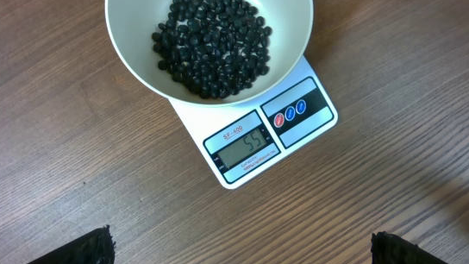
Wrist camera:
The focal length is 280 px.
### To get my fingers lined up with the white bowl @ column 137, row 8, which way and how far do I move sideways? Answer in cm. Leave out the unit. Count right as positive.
-10.2

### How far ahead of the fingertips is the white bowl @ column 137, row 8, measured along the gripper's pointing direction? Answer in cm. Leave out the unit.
21.2

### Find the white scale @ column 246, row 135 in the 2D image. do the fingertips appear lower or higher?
Lower.

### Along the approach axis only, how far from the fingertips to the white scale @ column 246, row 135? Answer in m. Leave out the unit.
0.207

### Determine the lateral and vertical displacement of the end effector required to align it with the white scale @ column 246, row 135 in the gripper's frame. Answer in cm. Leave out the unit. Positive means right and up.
[-0.4, -5.1]

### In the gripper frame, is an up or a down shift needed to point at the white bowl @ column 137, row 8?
up

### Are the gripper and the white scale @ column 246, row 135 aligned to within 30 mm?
No.

